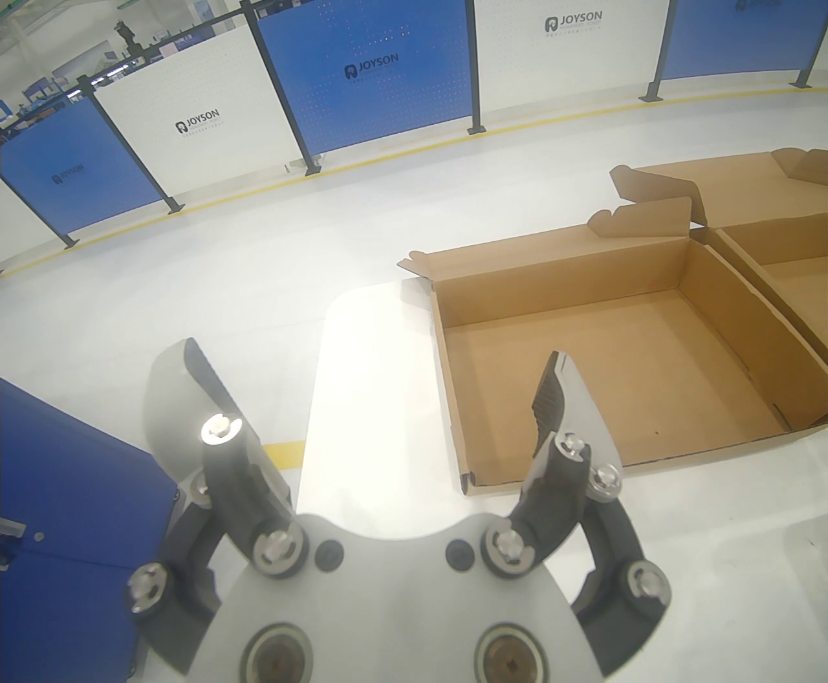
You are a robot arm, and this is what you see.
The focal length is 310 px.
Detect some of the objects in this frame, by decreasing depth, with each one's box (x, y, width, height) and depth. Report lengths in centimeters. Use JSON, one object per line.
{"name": "white partition panel", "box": [97, 26, 204, 169], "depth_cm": 240.8}
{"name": "blue partition panel", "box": [259, 0, 213, 154], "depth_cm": 225.7}
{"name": "white partition panel", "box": [475, 0, 193, 111], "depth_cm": 217.7}
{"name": "open cardboard box", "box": [400, 198, 428, 294], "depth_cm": 32.2}

